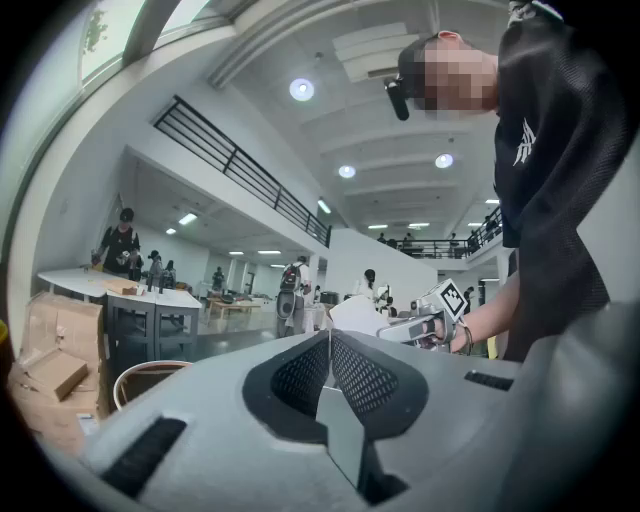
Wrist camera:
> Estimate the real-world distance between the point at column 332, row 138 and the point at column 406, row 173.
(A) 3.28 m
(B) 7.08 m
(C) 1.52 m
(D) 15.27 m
A
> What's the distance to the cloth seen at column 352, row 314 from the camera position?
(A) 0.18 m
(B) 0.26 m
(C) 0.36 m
B
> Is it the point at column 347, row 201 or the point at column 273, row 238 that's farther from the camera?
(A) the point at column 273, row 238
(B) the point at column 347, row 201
B
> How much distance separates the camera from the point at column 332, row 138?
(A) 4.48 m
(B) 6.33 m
A
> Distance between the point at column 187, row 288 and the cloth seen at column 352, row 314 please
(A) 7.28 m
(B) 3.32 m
A
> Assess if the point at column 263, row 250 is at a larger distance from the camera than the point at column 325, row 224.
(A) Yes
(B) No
B
